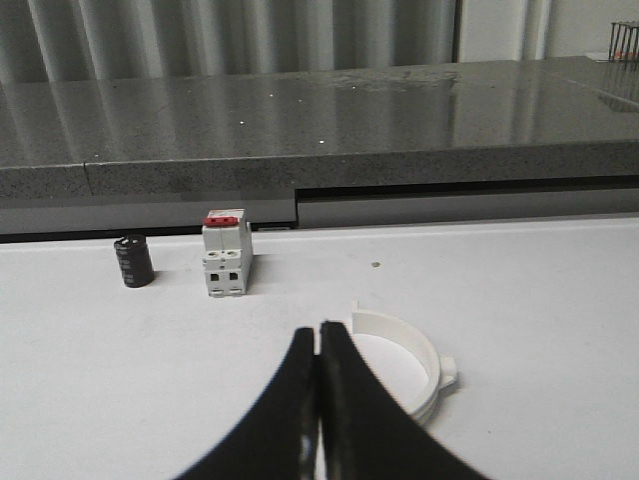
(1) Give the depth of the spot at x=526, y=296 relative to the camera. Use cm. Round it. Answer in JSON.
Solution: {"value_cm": 45}
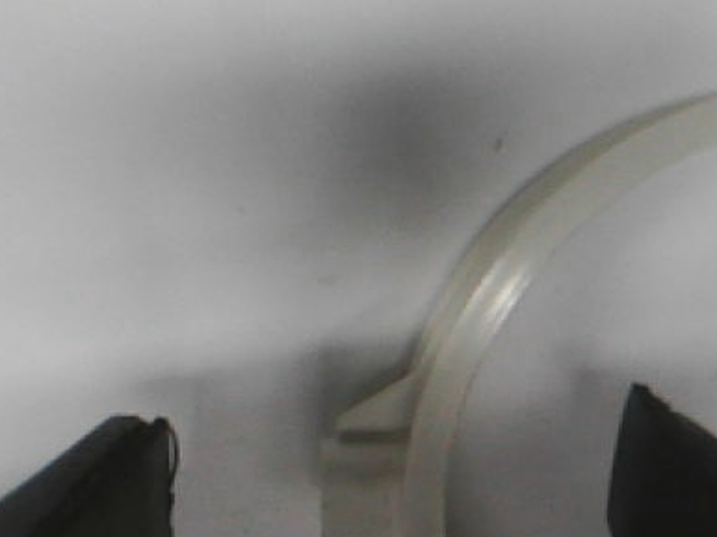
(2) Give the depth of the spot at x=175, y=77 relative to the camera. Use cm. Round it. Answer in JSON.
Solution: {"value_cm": 14}
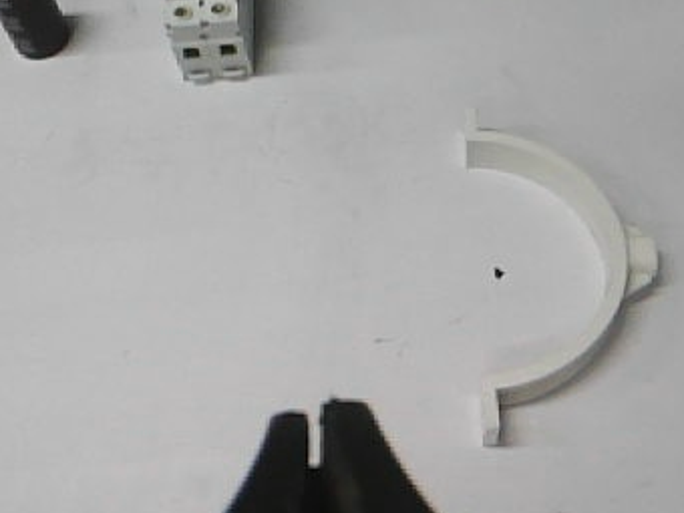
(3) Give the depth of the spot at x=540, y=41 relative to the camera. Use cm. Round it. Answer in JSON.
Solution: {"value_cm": 48}
